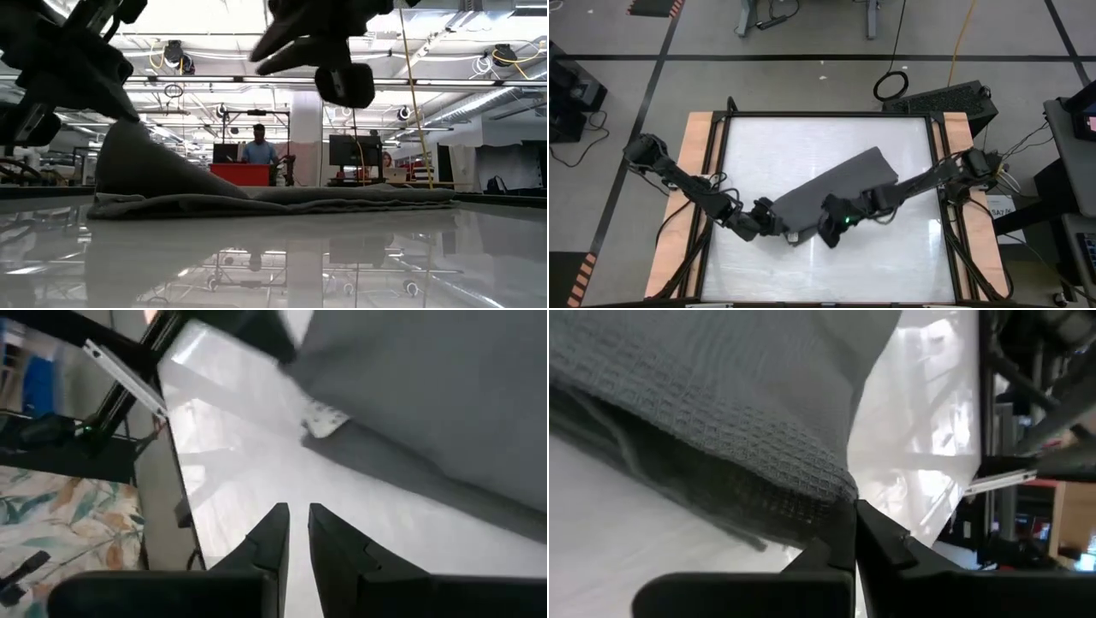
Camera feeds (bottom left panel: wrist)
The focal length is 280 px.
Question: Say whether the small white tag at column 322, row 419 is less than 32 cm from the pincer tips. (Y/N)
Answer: Y

